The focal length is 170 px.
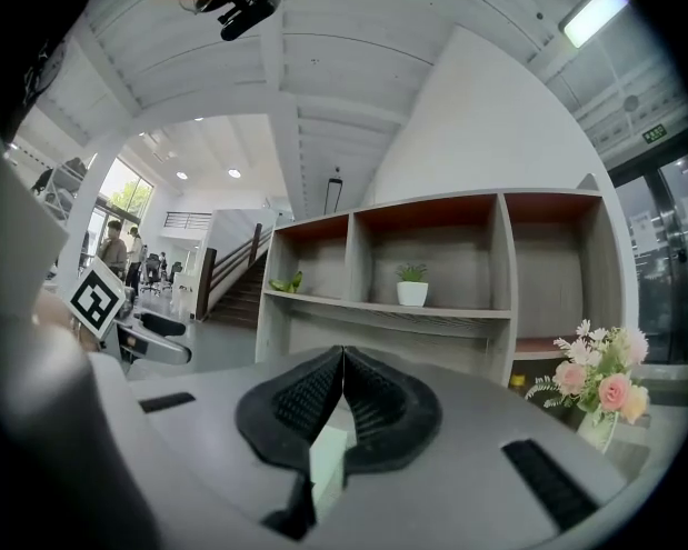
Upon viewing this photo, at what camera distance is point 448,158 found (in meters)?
0.71

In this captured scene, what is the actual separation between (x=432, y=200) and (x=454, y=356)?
0.34 metres

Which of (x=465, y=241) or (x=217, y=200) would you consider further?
(x=217, y=200)

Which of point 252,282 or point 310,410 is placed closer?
point 310,410

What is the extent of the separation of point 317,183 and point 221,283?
8.874 feet

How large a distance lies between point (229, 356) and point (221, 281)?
1.87 m

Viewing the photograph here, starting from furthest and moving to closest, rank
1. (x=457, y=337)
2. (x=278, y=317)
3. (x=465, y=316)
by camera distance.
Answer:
(x=278, y=317)
(x=457, y=337)
(x=465, y=316)

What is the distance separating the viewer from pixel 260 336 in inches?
19.49

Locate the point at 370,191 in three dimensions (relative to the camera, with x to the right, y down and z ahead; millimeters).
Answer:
(409, -1280, 2370)

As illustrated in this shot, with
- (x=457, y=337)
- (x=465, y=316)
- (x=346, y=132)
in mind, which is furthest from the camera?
(x=346, y=132)

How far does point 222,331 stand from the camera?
86.59 inches

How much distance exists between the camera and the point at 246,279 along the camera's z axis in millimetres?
3641

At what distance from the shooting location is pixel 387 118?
1.16 meters

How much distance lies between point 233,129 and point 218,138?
56.9 cm

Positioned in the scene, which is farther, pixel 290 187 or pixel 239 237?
pixel 239 237

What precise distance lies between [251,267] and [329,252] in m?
4.22

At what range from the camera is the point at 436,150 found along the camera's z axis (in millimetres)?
816

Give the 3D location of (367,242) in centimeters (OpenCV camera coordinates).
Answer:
(6.2, -8.6, 43.4)

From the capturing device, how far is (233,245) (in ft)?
10.89

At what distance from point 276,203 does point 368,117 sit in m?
4.54

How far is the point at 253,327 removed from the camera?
2.66 metres

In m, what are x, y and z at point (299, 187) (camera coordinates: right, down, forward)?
(-0.770, -1.503, 2.606)

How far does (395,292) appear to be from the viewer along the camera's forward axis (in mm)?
427
